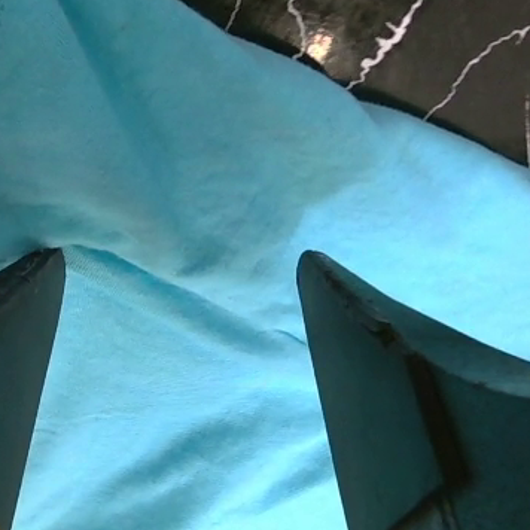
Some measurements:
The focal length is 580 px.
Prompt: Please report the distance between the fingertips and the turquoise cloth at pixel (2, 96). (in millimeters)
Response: 61 millimeters

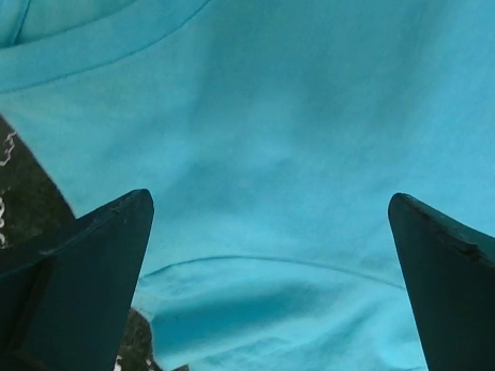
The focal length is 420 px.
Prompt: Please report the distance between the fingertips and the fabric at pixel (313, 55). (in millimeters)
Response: 62 millimeters

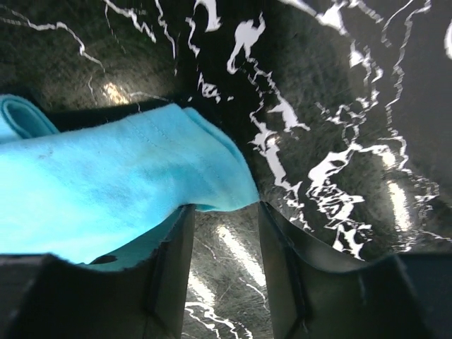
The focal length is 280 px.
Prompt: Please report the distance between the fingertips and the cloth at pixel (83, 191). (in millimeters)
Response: 70 millimeters

